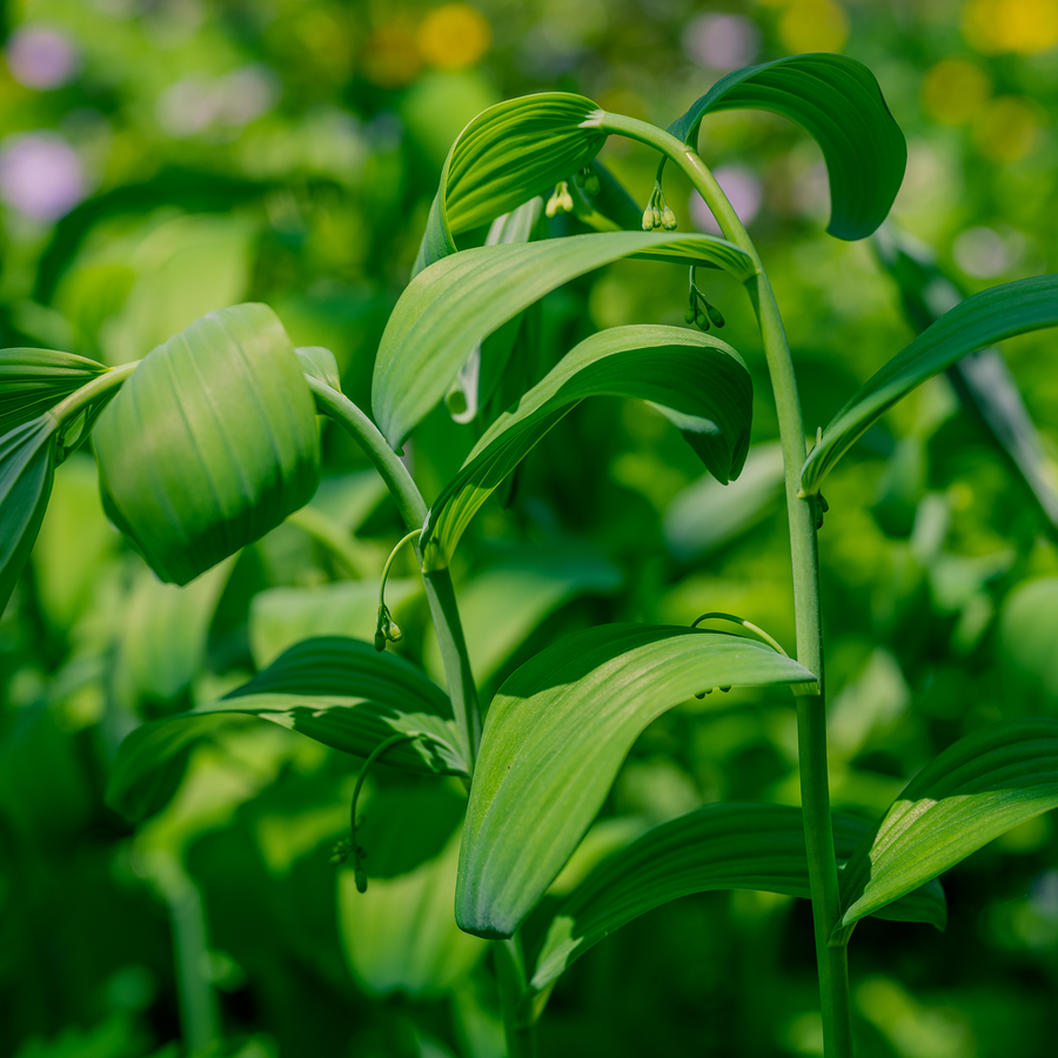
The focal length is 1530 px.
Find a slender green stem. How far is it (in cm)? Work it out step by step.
Location: (435, 576)
Edges: (308, 375), (474, 763)
Span in the image = √((474 - 308)² + (763 - 375)²) = 422 px
Real span ≈ 12.7 cm
Distance from the camera = focal length · real span / span in the image = 1530 · 12.7 / 422 = 46.0 cm
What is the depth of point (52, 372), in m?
0.41
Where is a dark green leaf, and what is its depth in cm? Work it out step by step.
Location: (491, 302)
Edges: (375, 366), (721, 239)
Span in the image = √((721 - 375)² + (366 - 239)²) = 369 px
Real span ≈ 9.2 cm
Distance from the camera = focal length · real span / span in the image = 1530 · 9.2 / 369 = 38.1 cm
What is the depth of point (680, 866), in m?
0.48
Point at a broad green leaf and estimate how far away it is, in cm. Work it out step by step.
Location: (698, 869)
Edges: (557, 911), (868, 827)
Span in the image = √((868 - 557)² + (911 - 827)²) = 322 px
Real span ≈ 10.0 cm
Distance from the camera = focal length · real span / span in the image = 1530 · 10.0 / 322 = 47.5 cm
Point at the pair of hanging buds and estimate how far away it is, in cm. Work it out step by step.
Location: (701, 308)
Edges: (691, 265), (708, 329)
Span in the image = √((708 - 691)² + (329 - 265)²) = 66 px
Real span ≈ 1.9 cm
Distance from the camera = focal length · real span / span in the image = 1530 · 1.9 / 66 = 44.0 cm
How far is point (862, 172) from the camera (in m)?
0.46
